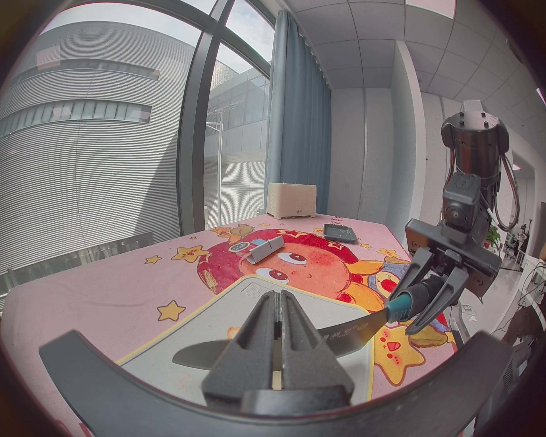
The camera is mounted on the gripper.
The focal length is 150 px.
Query: Tell me whether the point at (355, 283) is closer to the camera than the white toaster at (291, 198). Answer in JSON.
Result: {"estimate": true}
Query: What's the range from the camera to the grey knife block at (266, 250) (centimetres)? Answer in JSON.
Result: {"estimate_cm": 31.4}
Query: camera to the dark plate at (340, 233) distance pls
Report lengths in centimetres. Answer in JSON.
Result: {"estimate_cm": 48.0}
Query: What's the length of the vector from the point at (334, 203) to the white toaster at (291, 198) (centimetres)? Answer in JSON.
Result: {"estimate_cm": 243.5}
